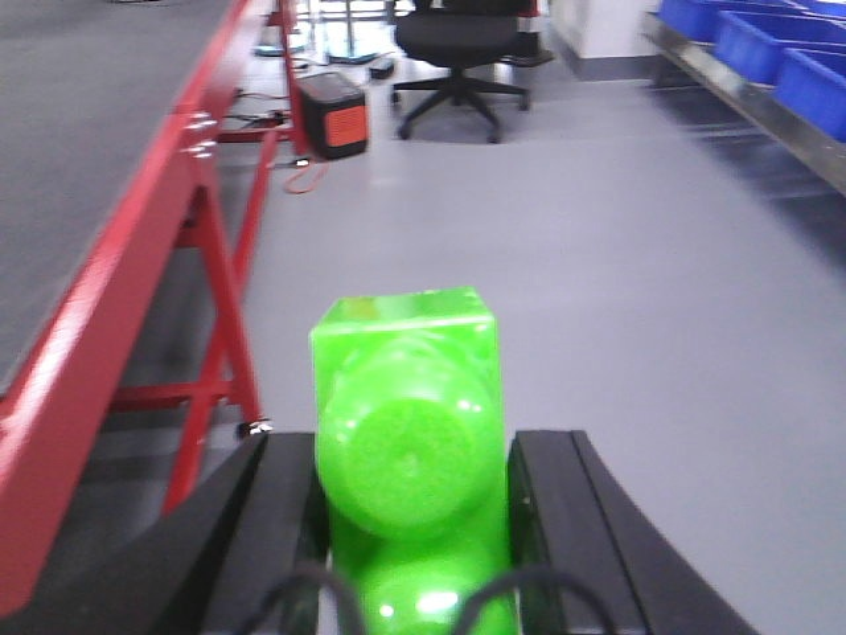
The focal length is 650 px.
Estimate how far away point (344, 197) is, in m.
2.40
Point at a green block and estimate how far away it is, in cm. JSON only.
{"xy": [403, 369], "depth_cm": 10.0}
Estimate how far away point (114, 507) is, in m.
1.38
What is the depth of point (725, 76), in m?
2.36
